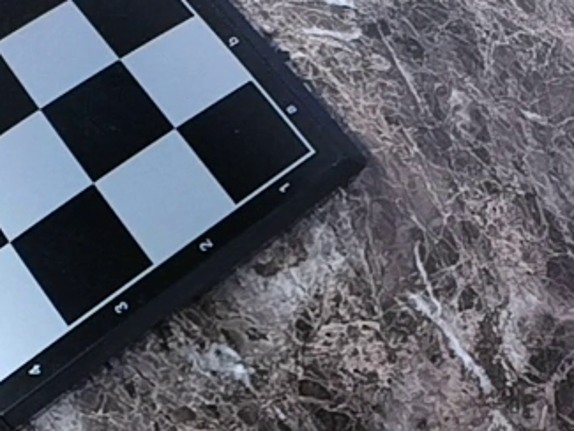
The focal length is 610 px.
Q1. Give me the depth of point (175, 265). Use a full sentence.
A1. The distance from the camera to point (175, 265) comes out to 178 mm.

Q2. Tell me how far into the scene point (299, 373) sits, measured from the camera. Use a full sentence.
A2. Relative to the camera, point (299, 373) sits at a depth of 194 mm.

Q3. What distance is there between point (53, 131) and point (136, 71)? Use a full sentence.
A3. Going straight from point (53, 131) to point (136, 71) covers 34 mm.

Q4. Is point (136, 71) in excess of 100 mm from the lens?
A4. Yes

Q5. need distance point (299, 373) to point (108, 415)
Use a full sentence.
A5. The distance from point (299, 373) to point (108, 415) is 63 mm.

Q6. What's the straight distance from point (532, 253) over to point (175, 265)? Use a full sentence.
A6. A string stretched from point (532, 253) to point (175, 265) would measure 140 mm.

